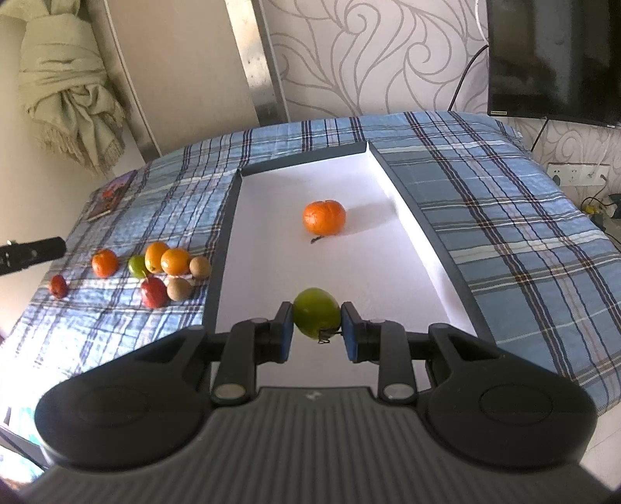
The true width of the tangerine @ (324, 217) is 41 millimetres.
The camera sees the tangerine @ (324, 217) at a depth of 263 millimetres.
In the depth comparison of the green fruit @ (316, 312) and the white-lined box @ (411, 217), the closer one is the green fruit.
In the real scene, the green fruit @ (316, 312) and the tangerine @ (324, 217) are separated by 143 millimetres, point to point.
